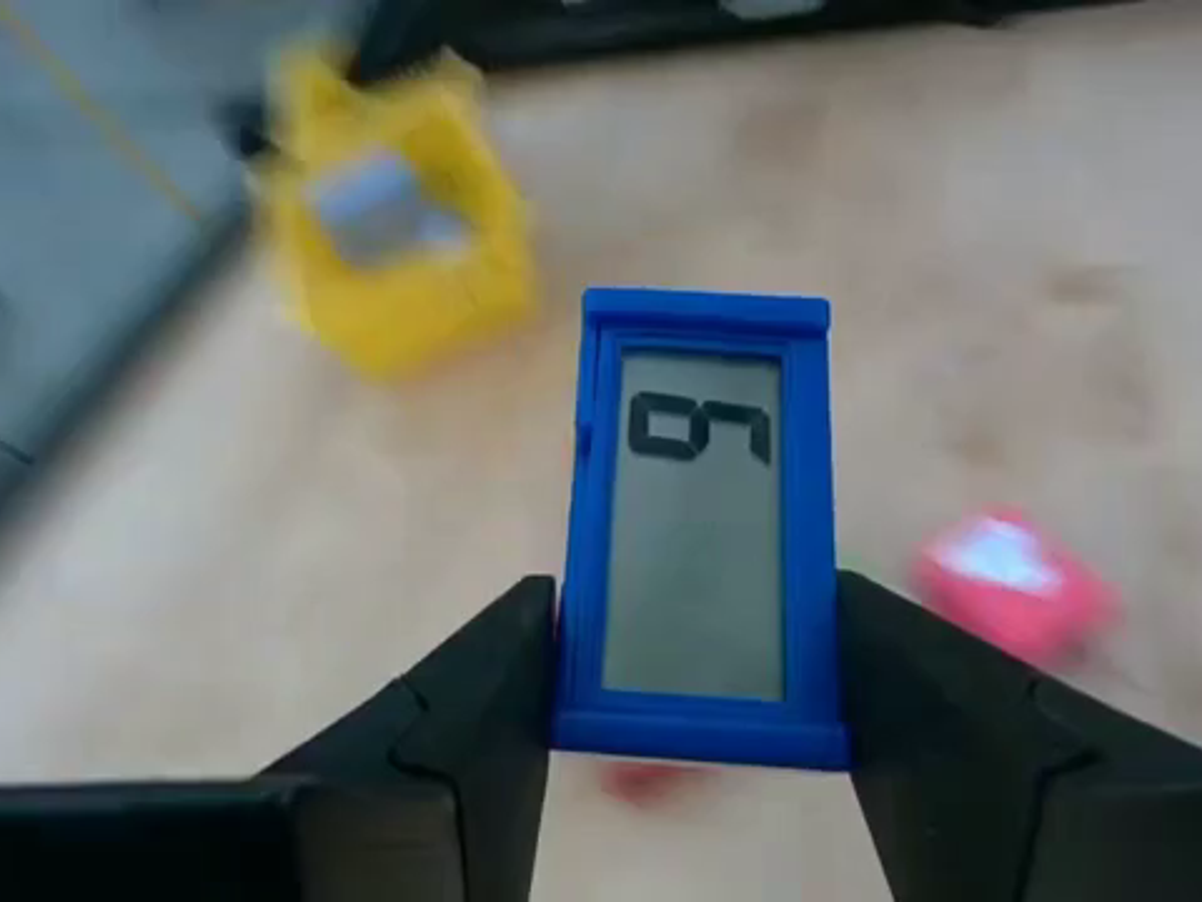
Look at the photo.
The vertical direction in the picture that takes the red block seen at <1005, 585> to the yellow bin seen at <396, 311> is up.
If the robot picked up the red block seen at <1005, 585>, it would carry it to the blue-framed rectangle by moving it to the left in the frame.
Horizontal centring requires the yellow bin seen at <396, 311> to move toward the right.
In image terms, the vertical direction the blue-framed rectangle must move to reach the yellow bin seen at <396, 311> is up.
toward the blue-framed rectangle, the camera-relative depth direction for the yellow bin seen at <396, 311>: closer
